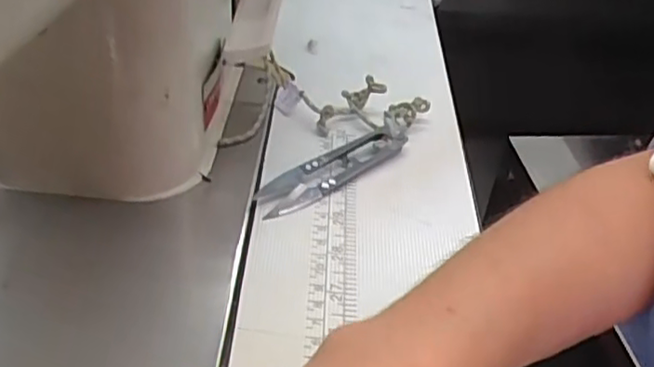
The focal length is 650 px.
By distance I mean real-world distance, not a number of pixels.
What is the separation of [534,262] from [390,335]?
7.2 centimetres

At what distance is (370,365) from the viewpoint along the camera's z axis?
210 millimetres

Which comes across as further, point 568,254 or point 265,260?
point 265,260

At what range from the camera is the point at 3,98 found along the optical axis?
0.302 m

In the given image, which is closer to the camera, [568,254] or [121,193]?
[568,254]

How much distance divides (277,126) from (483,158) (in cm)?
87.4

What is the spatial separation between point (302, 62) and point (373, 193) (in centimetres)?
16.0

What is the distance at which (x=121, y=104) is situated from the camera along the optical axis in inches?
12.18

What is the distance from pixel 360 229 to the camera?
0.339 m

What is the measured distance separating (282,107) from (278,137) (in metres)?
0.027

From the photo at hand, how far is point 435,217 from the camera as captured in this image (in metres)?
0.351

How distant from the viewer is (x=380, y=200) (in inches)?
14.07

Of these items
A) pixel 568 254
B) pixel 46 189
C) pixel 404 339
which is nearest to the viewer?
pixel 404 339

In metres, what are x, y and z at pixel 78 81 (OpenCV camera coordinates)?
(-0.114, -0.047, 0.298)

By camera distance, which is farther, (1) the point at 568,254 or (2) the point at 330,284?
(2) the point at 330,284

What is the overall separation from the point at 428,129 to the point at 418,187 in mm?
60

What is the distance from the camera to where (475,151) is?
121.5cm

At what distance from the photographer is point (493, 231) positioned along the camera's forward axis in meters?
0.283

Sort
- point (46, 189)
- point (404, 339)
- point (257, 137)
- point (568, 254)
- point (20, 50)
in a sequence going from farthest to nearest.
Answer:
point (257, 137) > point (46, 189) > point (20, 50) > point (568, 254) > point (404, 339)

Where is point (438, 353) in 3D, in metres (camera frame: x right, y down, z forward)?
(0.037, 0.056, 0.215)

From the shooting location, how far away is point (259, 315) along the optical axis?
28.6 centimetres

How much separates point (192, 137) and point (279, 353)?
0.424 ft

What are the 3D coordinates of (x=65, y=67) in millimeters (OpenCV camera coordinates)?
(-118, -53, 293)
